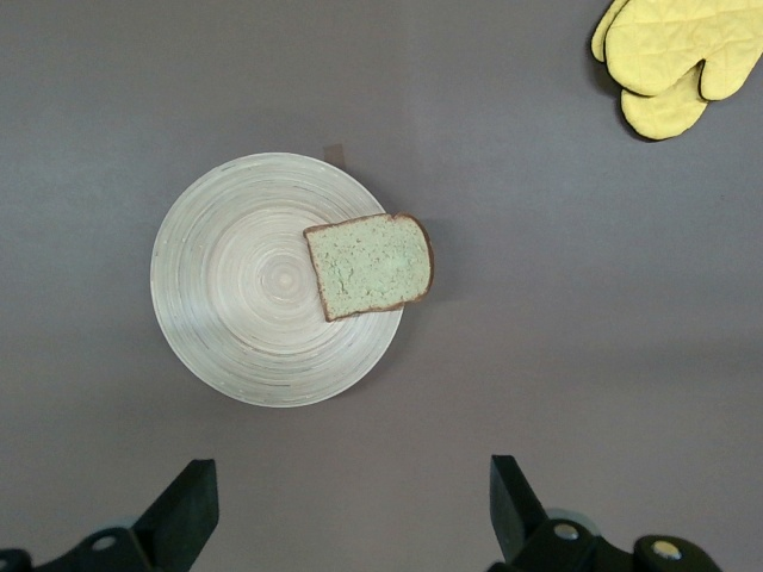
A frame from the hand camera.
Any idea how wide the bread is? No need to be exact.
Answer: I'd say 6 inches.
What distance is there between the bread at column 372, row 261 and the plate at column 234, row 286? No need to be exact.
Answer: Close to 7 inches.
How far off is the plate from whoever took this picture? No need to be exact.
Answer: 22 inches, roughly.
